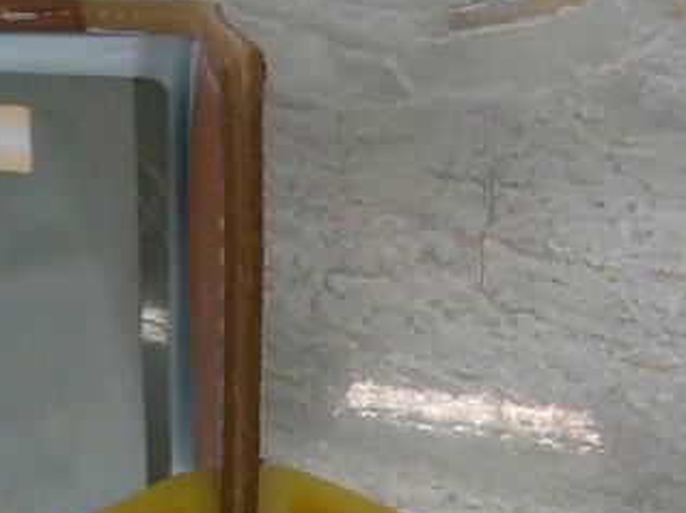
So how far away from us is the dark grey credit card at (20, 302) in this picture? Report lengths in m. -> 0.142 m
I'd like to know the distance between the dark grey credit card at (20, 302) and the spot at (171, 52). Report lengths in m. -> 0.052 m
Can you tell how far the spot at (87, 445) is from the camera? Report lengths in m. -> 0.149 m
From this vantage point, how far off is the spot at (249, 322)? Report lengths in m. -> 0.079 m
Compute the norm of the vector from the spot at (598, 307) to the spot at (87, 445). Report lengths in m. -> 0.092 m
